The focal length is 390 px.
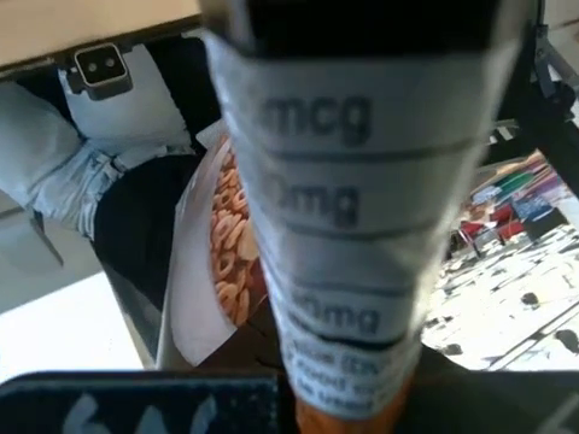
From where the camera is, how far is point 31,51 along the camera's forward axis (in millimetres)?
370

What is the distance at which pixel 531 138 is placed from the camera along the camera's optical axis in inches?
18.64

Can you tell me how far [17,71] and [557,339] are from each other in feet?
13.287

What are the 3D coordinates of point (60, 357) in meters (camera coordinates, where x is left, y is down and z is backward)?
(1.603, 0.986, -2.636)

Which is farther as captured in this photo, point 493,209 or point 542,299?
point 542,299

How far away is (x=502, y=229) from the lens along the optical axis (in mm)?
3510

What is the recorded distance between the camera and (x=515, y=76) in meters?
0.469

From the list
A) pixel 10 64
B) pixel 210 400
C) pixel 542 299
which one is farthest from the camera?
pixel 542 299

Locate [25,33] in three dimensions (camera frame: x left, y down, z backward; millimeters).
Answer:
(247, -173, -353)

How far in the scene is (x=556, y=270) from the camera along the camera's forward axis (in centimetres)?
338.8

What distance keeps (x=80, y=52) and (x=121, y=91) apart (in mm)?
54

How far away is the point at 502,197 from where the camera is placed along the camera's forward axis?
2.619 metres

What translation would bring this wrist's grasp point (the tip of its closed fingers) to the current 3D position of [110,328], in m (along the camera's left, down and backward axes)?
(1.282, 0.775, -2.598)

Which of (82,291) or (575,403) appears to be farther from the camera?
(82,291)

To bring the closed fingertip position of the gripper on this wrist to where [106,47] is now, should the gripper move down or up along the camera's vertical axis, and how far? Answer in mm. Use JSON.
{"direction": "up", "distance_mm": 194}

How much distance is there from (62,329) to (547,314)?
3.868 meters

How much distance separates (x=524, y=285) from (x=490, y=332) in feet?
1.689

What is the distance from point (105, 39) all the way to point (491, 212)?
279.8 cm

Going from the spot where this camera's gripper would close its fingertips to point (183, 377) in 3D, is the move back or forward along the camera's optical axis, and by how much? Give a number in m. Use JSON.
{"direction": "back", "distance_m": 0.075}

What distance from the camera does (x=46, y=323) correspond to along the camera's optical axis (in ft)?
8.988

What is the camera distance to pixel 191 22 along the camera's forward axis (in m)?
0.437

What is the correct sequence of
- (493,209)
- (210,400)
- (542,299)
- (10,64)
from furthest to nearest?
(542,299)
(493,209)
(10,64)
(210,400)

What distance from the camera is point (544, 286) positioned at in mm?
3428

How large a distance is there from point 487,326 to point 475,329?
11.1cm

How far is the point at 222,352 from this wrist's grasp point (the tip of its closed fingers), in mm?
50

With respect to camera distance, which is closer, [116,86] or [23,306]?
[116,86]

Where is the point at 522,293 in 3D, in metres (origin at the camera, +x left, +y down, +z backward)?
(-2.052, 0.676, -3.508)
